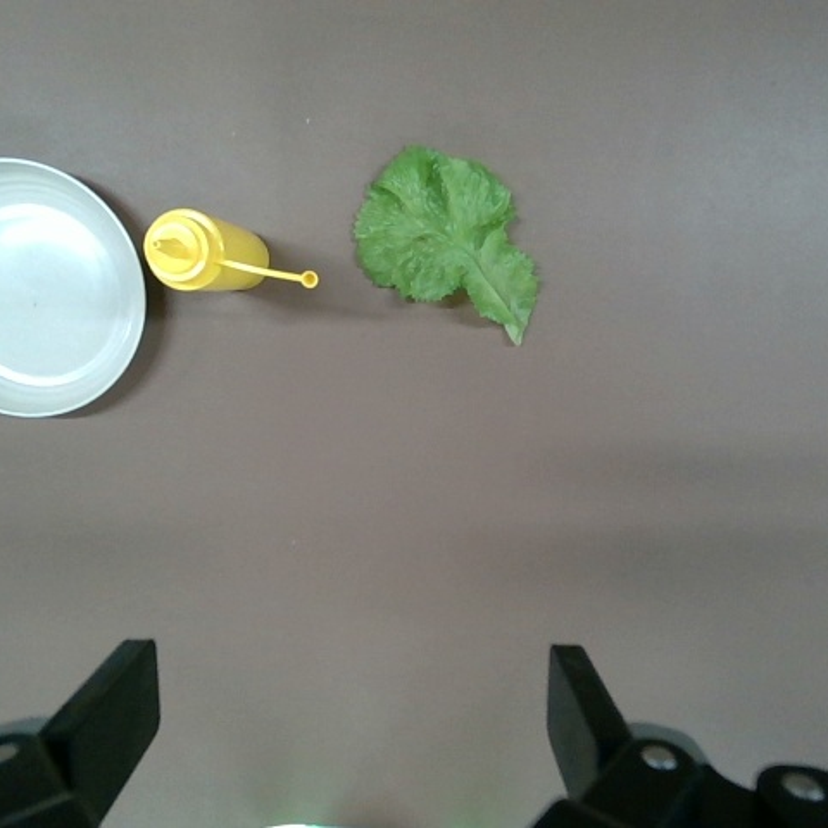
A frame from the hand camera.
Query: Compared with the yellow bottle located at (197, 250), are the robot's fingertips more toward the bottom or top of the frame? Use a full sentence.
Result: The robot's fingertips are nearer the bottom of the frame than the yellow bottle located at (197, 250).
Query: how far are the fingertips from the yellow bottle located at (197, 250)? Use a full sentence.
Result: The separation between the fingertips and the yellow bottle located at (197, 250) measures 11.5 inches.
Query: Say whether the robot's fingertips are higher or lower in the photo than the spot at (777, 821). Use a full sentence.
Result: The robot's fingertips are higher in the photo.
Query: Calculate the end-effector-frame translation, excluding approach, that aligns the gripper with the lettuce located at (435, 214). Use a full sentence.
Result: To aim the arm at the lettuce located at (435, 214), jog it 1.6 inches right and 6.8 inches up.
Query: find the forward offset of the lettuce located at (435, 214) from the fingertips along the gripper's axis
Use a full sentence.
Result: Counting only the direction the gripper points, the lettuce located at (435, 214) is ahead of the jaw tips by 14.7 inches.
